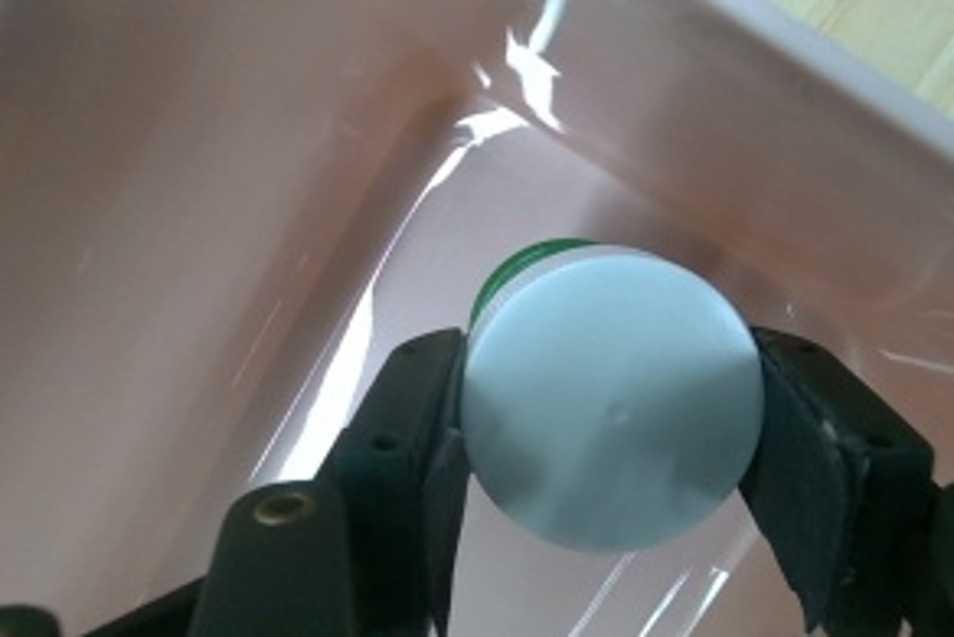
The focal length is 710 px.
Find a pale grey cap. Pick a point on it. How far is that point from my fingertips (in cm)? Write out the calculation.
Where the fingertips would meet: at (596, 387), depth ~ 11.4 cm
Pale grey cap: at (606, 400), depth ~ 8.3 cm
Forward = object depth - fingertip depth = 8.3 - 11.4 = -3.1 cm
Right of the fingertips ~ -0.1 cm
Down from the fingertips ~ 0.0 cm
Total distance = sqrt(forward**2 + right**2 + down**2) = sqrt((-3.1)**2 + (-0.1)**2 + 0.0**2) = 3.1 cm
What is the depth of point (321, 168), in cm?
19.6
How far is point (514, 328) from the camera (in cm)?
8.4
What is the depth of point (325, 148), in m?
0.194
